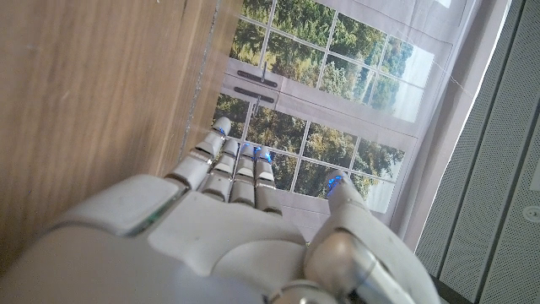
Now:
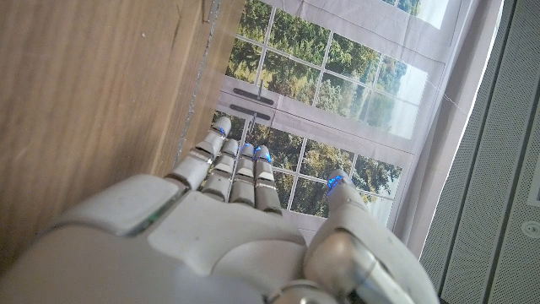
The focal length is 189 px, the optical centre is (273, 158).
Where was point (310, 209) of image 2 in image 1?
[313, 190]
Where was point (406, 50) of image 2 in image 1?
[412, 30]
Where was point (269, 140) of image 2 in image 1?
[273, 123]
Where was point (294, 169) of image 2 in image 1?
[297, 152]
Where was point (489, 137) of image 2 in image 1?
[496, 122]
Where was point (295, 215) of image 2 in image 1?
[298, 197]
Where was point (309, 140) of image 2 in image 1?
[312, 123]
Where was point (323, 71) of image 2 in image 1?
[327, 53]
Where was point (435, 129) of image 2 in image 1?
[440, 113]
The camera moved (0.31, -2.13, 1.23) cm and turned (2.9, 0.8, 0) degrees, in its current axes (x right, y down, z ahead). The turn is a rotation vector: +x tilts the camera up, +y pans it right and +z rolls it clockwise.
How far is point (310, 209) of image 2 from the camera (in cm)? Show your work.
Match in image 1: (313, 190)
Lens distortion: small
Without the rotation = (313, 190) rotated by (-2.9, -0.8, 0) degrees = (311, 200)
Disparity in y = 200 - 209 = -9 px, too small to triangulate
Estimated depth: about 64.5 cm
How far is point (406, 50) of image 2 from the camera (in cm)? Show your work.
Match in image 1: (412, 30)
Lens distortion: small, but non-square pixels can throw off triangulation
Estimated depth: about 66.4 cm
